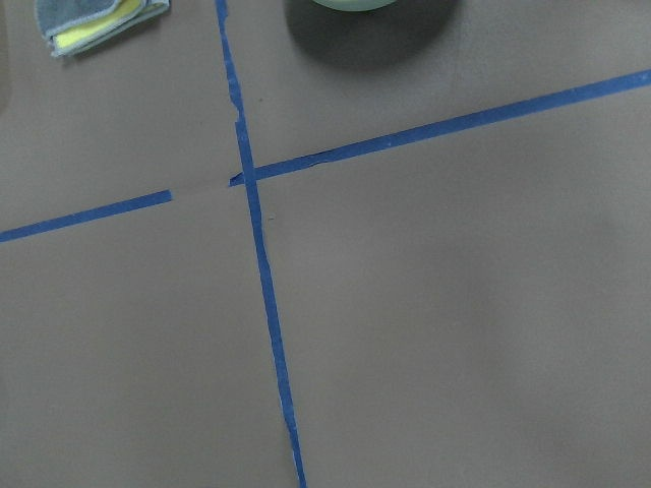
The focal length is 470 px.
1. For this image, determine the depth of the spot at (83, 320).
16.4 inches
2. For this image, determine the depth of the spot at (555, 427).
12.5 inches
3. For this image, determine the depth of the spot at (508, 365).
12.8 inches
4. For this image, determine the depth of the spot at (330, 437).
14.1 inches
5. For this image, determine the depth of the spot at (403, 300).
13.6 inches
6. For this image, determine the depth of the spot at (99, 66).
16.3 inches
